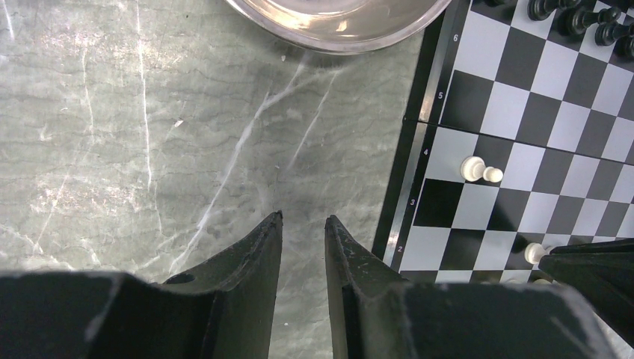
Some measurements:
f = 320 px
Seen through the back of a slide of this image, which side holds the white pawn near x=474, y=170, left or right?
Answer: left
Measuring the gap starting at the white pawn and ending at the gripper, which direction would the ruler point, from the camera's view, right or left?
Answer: left
